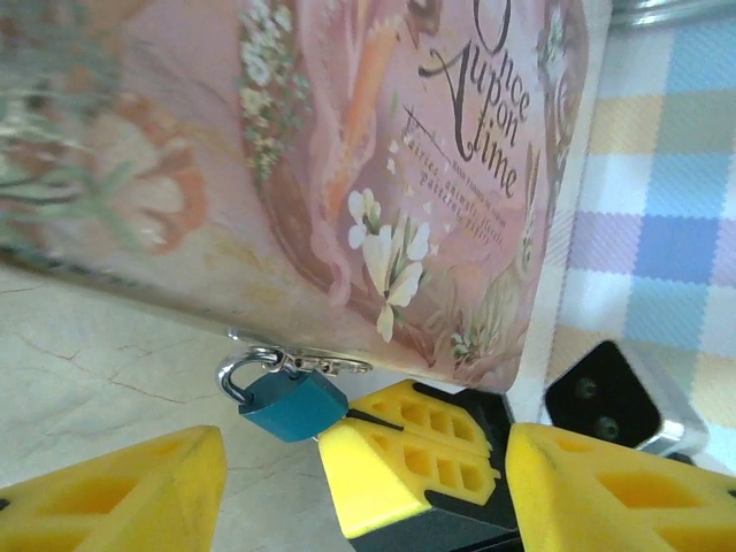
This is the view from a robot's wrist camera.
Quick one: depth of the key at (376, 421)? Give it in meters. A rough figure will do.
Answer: 0.15
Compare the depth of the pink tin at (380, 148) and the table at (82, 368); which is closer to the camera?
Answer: pink tin
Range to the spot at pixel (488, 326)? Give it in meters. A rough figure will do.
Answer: 0.16
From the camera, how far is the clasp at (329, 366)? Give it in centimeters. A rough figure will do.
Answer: 10
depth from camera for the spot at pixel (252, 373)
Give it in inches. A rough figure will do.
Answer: 7
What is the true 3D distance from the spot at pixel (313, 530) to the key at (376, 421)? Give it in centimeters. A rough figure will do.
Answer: 13
